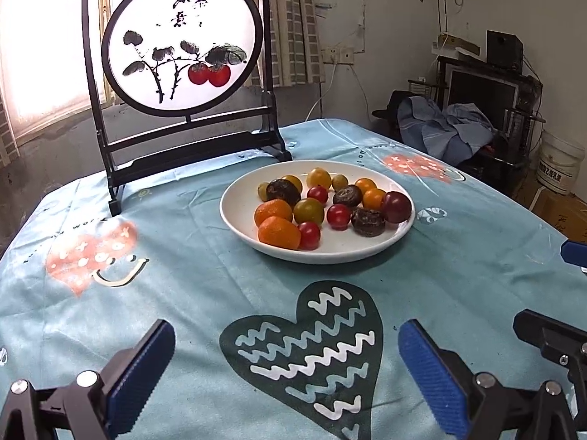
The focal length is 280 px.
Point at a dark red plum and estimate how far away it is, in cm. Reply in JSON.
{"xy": [398, 206], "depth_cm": 31.2}
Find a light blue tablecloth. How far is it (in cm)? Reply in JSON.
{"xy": [194, 281], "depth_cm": 28.9}
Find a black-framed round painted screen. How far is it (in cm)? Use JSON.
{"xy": [181, 40], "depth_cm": 38.3}
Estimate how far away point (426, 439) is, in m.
0.144
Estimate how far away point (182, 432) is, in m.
0.160
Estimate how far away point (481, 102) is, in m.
1.076
